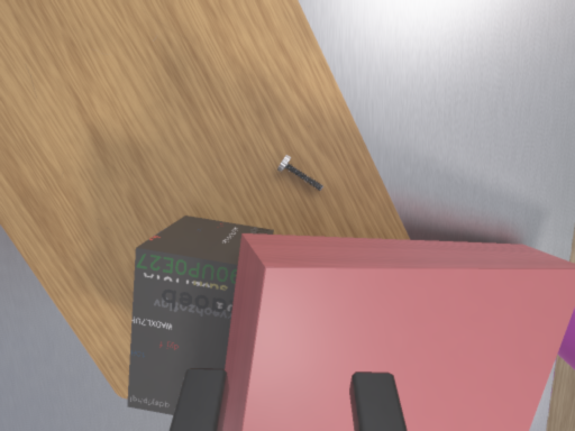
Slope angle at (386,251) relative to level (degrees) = 90 degrees
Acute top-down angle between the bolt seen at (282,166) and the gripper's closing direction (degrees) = 32 degrees
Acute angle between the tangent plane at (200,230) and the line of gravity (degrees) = 0 degrees
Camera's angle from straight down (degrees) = 14 degrees
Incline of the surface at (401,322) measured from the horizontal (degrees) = 24 degrees
